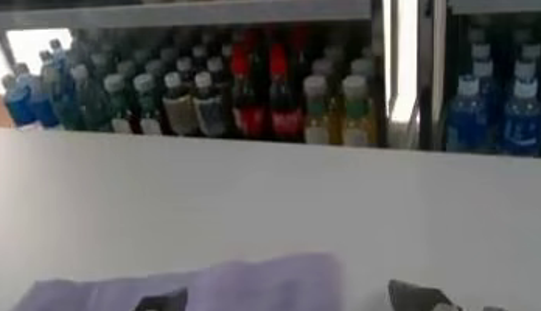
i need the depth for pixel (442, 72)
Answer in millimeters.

745 mm

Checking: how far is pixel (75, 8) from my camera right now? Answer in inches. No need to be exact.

38 in

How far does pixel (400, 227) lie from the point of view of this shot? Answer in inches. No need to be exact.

10 in

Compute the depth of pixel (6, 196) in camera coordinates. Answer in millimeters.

343 mm

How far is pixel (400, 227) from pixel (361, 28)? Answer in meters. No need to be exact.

0.82 m

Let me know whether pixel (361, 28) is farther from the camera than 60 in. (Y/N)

N

